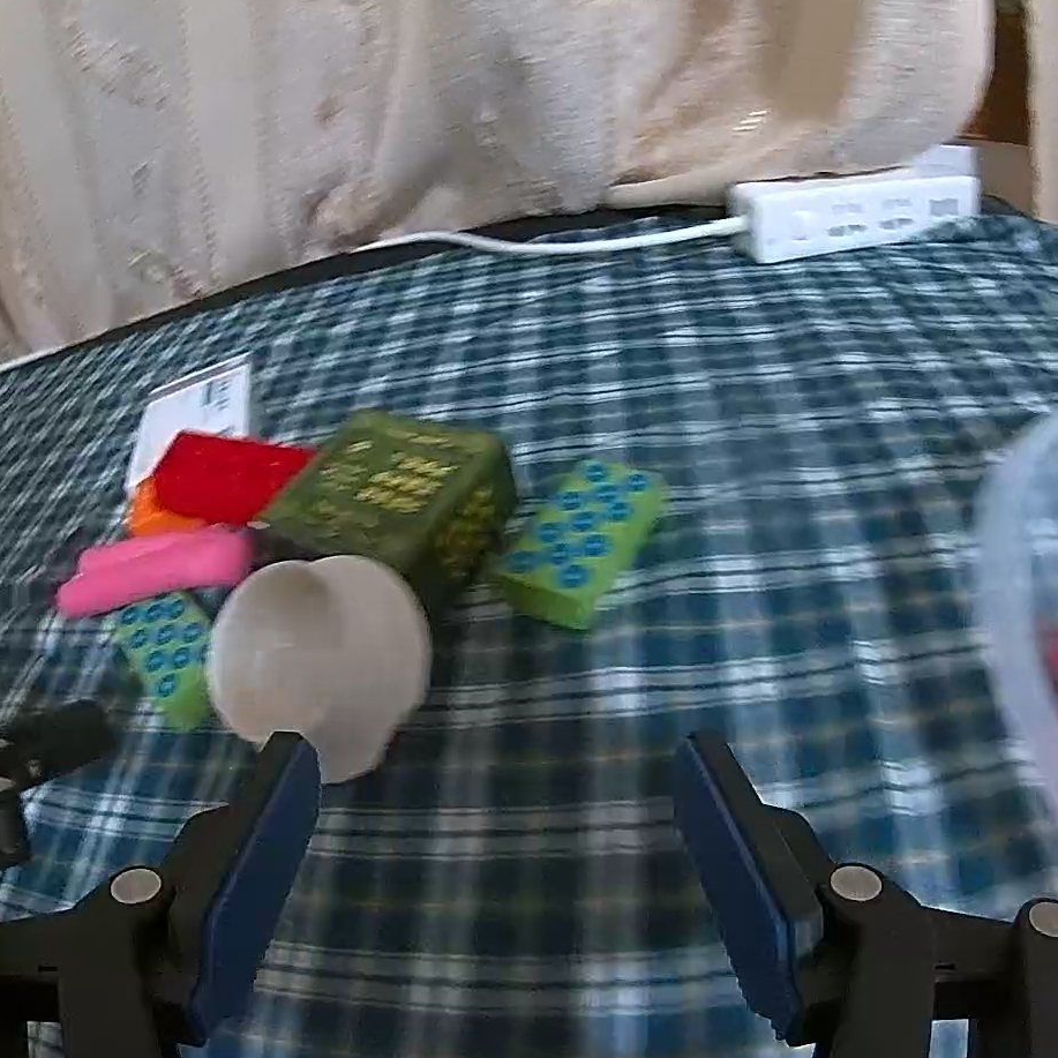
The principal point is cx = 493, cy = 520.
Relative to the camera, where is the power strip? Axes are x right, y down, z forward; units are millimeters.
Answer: (170, -198, 355)
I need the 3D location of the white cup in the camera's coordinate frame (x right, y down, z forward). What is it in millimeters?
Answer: (-47, 24, 179)
